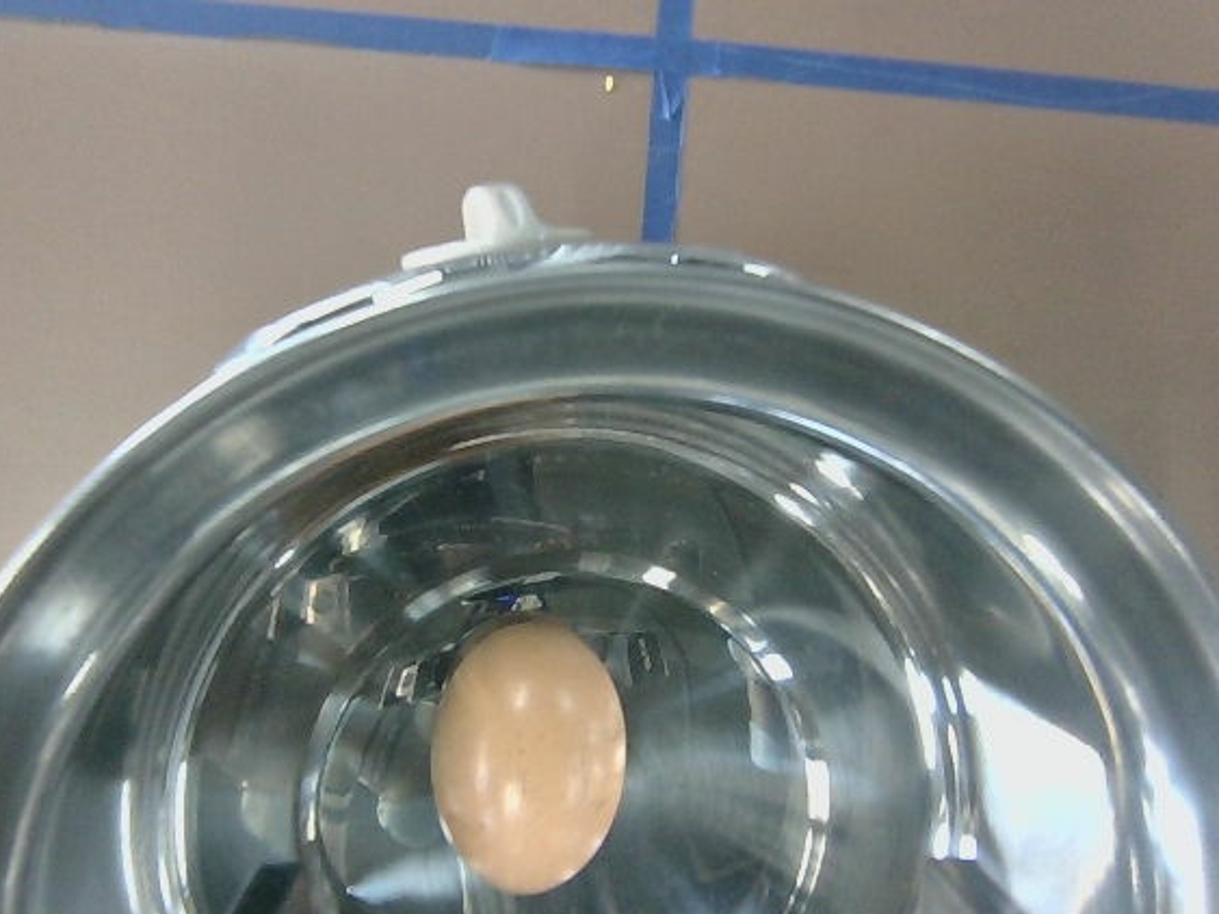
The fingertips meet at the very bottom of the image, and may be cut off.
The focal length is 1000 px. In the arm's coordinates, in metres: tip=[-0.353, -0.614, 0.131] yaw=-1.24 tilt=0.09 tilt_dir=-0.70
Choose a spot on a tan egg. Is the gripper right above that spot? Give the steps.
Tan egg: pixel (529, 748)
Where the gripper would land: (574, 783)
Error right in the image: about -0.009 m
Error up in the image: about 0.007 m
Image right, in the arm's axes = (cos(yaw), sin(yaw)) = (cos(-1.24), sin(-1.24)) = (0.325, -0.946)
Image up, in the arm's axes = (-sin(yaw), cos(yaw)) = (0.946, 0.325)
Move = error right * image right + error up * image up = -0.009 * (0.325, -0.946) + 0.007 * (0.946, 0.325) = (0.004, 0.011) m
New position = tip + move = (-0.353, -0.614) + (0.004, 0.011) = (-0.349, -0.603) m
Distance to move = sqrt(0.004^2 + 0.011^2) = 0.012 m
Lined up (within 0.02 m)? 0.012 < 0.02, so yes
